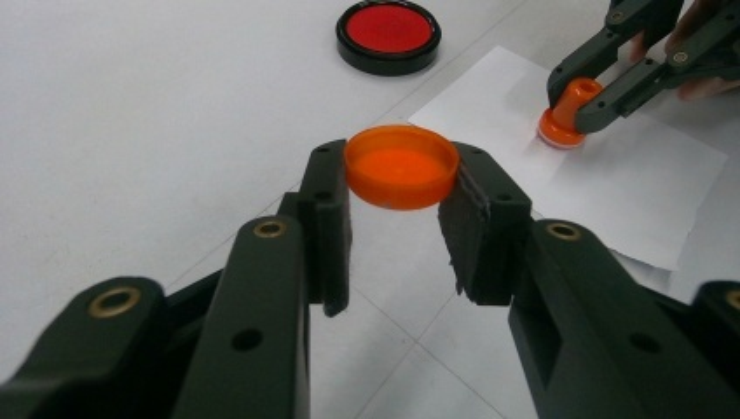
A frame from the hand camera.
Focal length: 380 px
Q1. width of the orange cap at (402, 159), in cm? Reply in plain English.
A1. The real width of the orange cap at (402, 159) is roughly 3.0 cm.

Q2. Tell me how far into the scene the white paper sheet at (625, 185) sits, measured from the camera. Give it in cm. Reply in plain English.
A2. The distance between the lens and the white paper sheet at (625, 185) is 19.4 cm.

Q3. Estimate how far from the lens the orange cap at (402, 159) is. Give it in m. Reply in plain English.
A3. Relative to the camera, the orange cap at (402, 159) sits at a depth of 0.109 m.

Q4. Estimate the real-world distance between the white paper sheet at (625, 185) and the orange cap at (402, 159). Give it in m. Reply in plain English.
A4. The distance from the white paper sheet at (625, 185) to the orange cap at (402, 159) is 0.150 m.

